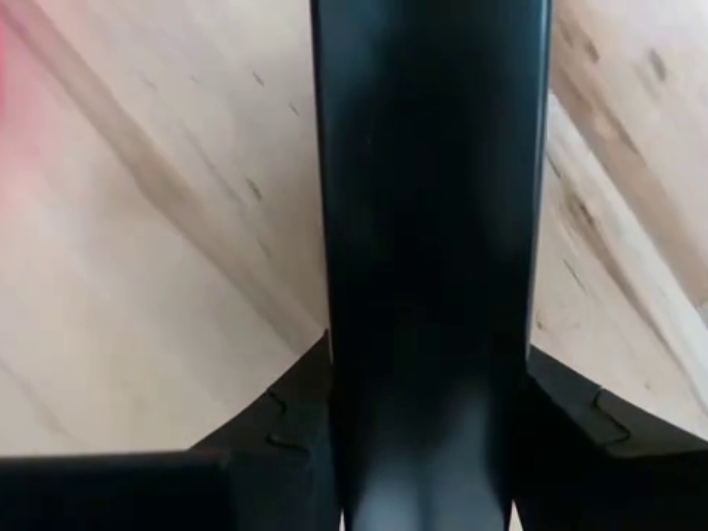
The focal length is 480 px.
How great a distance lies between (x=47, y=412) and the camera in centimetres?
16.1

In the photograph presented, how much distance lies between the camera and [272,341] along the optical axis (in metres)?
0.141

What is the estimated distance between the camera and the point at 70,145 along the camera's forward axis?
135 millimetres

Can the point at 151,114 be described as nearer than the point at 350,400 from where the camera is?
No

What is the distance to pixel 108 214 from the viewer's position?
13.9cm

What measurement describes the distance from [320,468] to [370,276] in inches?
1.11

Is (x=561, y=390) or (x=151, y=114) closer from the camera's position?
(x=561, y=390)

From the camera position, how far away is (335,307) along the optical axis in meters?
0.065

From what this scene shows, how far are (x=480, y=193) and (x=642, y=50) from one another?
80 mm

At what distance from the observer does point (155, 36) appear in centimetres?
12.3

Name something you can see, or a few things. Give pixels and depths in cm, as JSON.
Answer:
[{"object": "dark bar", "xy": [431, 207], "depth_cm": 5.9}]

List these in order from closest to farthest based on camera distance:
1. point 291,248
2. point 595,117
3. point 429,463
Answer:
point 429,463 < point 595,117 < point 291,248

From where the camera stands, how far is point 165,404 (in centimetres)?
15.3

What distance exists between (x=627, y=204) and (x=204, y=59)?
4.42 inches

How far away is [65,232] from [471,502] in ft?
0.432

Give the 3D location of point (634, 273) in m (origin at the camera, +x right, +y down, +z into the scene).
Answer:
(0.072, 0.002, 0.119)

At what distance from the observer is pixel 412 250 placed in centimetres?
6.1

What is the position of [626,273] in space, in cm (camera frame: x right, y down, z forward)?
(7.0, 0.2, 11.9)
